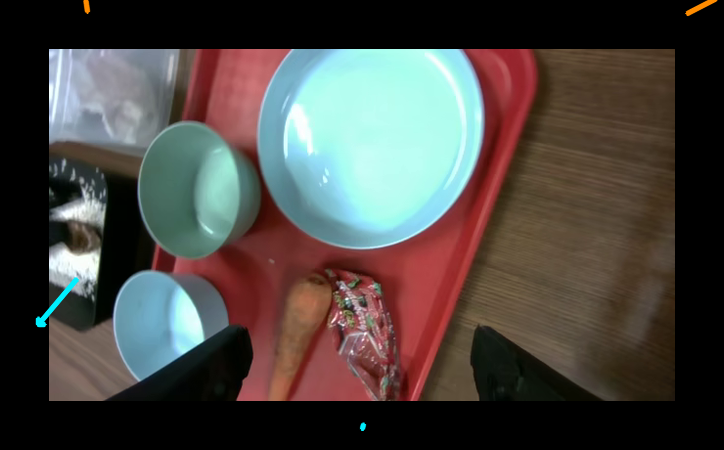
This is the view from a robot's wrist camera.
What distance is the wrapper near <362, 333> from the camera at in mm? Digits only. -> 266
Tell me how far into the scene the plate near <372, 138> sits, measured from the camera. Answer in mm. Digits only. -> 265
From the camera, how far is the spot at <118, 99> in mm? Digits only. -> 291
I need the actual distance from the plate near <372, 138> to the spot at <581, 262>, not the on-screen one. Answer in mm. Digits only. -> 183
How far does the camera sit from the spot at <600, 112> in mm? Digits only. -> 218
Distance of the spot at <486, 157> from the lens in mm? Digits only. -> 238
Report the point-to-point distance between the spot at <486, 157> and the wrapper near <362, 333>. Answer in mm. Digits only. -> 172
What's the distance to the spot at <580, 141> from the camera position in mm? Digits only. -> 223
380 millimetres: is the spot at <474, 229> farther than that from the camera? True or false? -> false
